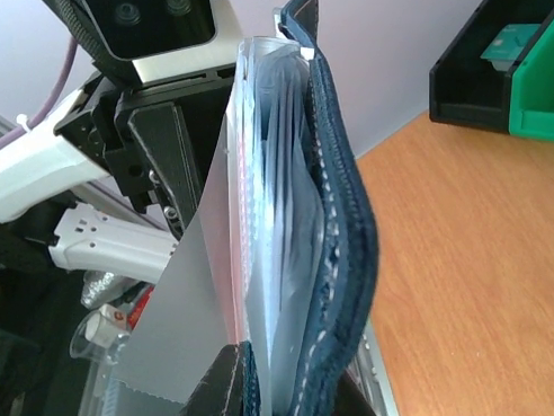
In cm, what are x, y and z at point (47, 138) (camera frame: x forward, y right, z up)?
(33.6, -17.6, 5.4)

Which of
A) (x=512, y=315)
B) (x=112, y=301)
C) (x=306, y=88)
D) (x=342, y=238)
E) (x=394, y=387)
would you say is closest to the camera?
(x=342, y=238)

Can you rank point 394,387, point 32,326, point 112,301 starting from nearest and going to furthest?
point 394,387 → point 112,301 → point 32,326

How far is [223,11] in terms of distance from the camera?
17.2cm

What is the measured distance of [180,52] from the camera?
0.600 ft

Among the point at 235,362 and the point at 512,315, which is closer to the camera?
the point at 235,362

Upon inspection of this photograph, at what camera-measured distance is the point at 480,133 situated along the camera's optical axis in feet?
1.870

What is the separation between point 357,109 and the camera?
736 millimetres

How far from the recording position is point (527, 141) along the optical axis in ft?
1.689

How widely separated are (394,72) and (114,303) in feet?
2.445

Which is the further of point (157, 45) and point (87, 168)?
point (87, 168)

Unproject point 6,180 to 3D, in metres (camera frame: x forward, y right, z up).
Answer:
(0.384, -0.238, 0.024)

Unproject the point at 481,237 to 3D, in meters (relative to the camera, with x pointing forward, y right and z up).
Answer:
(0.487, 0.225, -0.032)

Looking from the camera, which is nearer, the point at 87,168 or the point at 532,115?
the point at 87,168

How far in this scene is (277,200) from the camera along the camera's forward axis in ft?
0.236

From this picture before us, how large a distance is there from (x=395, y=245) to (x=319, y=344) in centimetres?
52.2

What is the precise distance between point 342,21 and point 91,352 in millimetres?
729

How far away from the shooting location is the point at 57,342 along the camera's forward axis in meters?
3.183

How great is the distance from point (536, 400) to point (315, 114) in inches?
15.67

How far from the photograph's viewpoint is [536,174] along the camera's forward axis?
1.591 ft

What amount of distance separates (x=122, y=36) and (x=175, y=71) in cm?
3.3

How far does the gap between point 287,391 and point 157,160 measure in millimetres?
118

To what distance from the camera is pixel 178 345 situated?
16.6 cm
